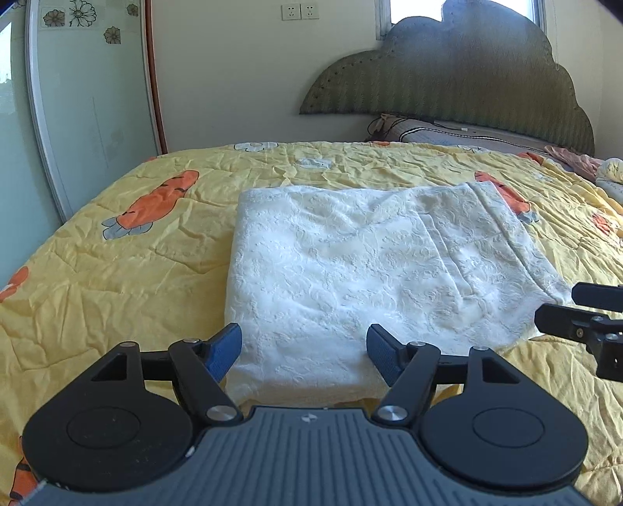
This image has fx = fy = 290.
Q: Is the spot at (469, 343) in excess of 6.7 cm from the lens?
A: yep
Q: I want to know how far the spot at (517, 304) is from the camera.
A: ~18 cm
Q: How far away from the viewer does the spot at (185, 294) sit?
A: ~24 cm
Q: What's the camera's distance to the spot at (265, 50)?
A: ~108 cm
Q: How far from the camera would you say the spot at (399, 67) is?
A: ~109 cm
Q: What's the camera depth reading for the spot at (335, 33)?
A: ~104 cm
